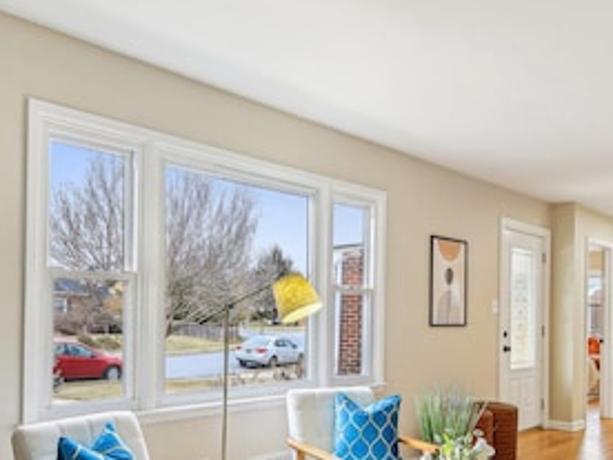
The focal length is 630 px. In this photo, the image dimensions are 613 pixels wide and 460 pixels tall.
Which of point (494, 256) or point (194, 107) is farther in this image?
point (494, 256)

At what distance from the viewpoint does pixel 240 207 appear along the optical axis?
395cm

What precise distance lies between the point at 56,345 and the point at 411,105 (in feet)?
7.78

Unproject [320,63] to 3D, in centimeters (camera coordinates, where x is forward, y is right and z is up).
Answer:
(339, 10, 82)

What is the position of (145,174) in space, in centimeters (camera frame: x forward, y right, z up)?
(347, -80, 26)

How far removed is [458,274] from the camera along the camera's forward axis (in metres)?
5.39

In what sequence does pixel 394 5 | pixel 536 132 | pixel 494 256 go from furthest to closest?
pixel 494 256, pixel 536 132, pixel 394 5

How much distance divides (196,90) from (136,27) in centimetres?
66

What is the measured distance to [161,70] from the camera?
11.8ft

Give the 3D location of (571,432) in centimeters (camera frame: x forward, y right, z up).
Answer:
(620, 281, -213)

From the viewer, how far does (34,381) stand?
294 cm

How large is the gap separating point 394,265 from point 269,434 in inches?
65.2

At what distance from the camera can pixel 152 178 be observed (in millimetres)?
3479

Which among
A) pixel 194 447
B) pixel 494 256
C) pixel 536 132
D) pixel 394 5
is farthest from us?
pixel 494 256

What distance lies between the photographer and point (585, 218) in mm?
6848

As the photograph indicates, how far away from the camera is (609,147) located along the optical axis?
4546mm

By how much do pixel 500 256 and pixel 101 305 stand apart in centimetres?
391

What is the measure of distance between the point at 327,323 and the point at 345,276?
41 centimetres

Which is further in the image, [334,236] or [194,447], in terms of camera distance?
[334,236]

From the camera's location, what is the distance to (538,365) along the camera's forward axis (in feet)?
21.0

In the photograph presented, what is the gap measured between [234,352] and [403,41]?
1976 mm

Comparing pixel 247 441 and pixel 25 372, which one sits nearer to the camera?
pixel 25 372

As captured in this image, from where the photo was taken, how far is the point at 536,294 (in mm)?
6454
